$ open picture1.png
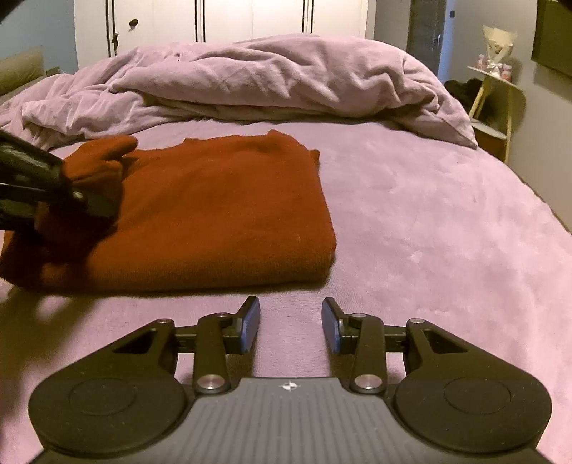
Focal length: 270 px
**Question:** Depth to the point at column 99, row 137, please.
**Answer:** 46.2cm

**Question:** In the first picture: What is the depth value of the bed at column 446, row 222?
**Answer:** 22.7cm

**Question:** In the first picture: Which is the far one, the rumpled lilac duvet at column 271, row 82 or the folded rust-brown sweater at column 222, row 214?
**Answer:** the rumpled lilac duvet

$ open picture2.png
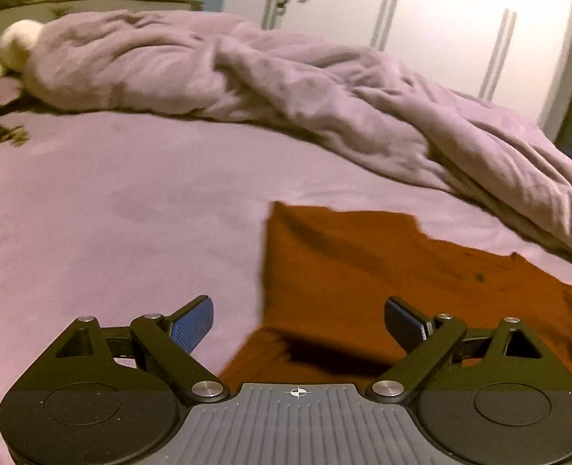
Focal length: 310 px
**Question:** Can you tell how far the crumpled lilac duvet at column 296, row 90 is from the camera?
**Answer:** 54.1cm

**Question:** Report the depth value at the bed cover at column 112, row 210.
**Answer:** 28.9cm

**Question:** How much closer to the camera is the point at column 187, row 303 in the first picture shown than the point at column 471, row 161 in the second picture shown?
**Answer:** 29.6cm

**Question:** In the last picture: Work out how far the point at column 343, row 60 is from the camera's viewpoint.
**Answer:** 75.7cm

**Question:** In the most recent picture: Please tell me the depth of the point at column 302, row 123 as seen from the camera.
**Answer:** 55.2cm

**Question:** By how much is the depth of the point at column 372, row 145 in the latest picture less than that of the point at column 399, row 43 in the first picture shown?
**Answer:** 219.4cm

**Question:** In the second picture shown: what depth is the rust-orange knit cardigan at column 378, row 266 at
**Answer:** 27.6cm

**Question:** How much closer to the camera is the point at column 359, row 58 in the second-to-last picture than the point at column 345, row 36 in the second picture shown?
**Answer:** 137.8cm

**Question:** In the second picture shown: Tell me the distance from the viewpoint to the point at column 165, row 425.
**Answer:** 4.8cm

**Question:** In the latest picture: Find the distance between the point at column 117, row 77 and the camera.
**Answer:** 49.0cm

